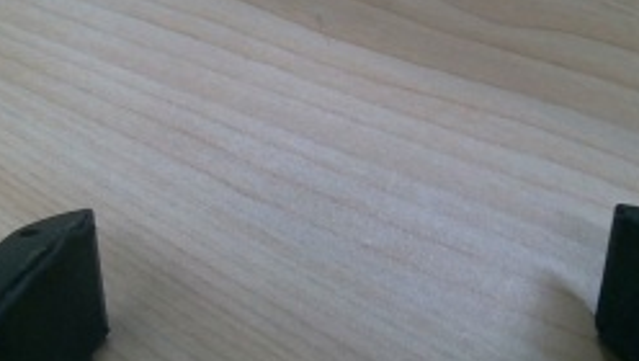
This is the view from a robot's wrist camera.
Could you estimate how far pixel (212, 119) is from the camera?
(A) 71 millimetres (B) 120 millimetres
(B)
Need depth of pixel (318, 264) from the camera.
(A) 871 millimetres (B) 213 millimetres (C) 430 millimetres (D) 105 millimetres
(D)
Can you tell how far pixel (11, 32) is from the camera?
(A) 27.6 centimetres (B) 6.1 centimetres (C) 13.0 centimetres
(C)
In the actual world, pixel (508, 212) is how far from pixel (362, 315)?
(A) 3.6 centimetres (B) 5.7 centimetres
(A)
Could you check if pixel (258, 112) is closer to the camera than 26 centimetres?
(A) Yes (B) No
(A)
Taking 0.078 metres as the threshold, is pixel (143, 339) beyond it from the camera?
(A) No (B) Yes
(B)
